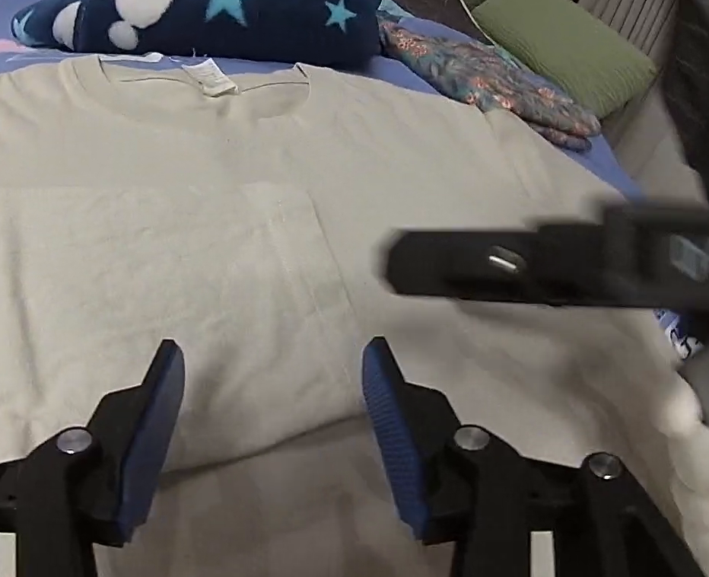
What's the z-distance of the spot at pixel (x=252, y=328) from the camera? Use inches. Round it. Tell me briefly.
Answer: Maybe 7 in.
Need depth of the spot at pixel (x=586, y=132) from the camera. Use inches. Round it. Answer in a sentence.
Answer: I'd estimate 18 in.
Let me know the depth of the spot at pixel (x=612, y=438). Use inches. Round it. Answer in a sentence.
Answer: It's about 8 in away.
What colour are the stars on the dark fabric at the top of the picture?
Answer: The stars are light blue.
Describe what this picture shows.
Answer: A cream T-shirt lies spread out with a folded piece of similar cloth on it, with black gripper parts in front and colourful fabrics and a green pillow behind.
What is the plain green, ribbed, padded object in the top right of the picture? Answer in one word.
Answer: Pillow
